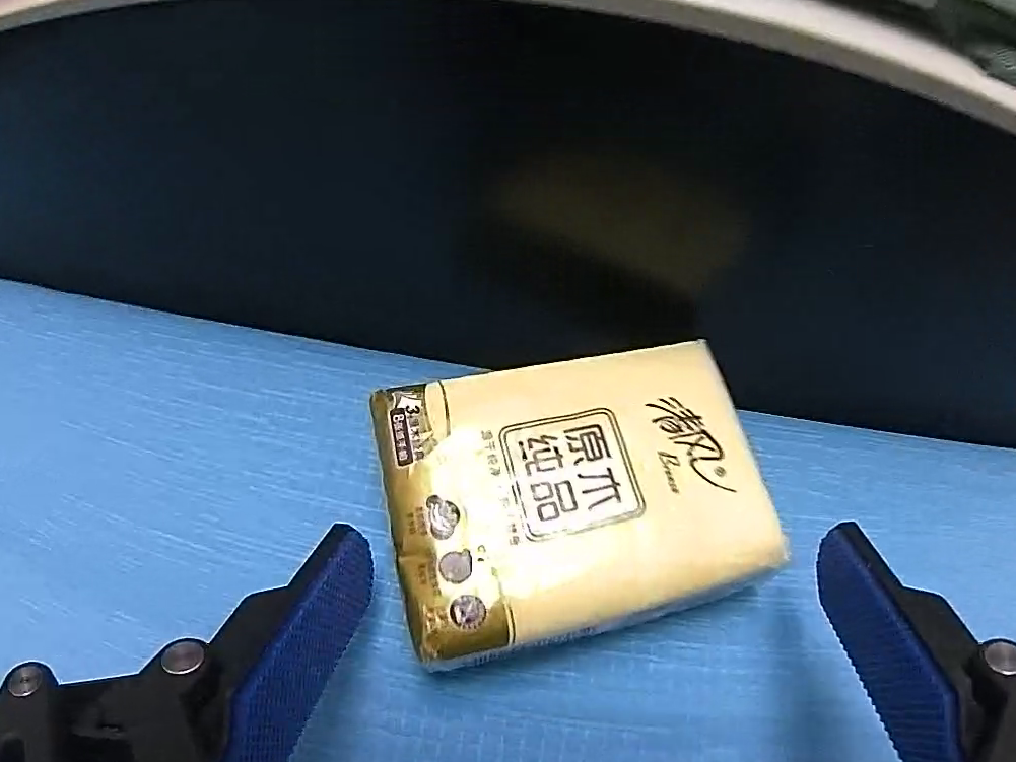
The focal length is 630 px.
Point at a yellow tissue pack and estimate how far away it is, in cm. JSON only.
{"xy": [577, 497], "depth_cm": 11.0}
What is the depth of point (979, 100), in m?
0.093
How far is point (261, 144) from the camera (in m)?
0.114
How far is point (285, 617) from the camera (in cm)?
7.8
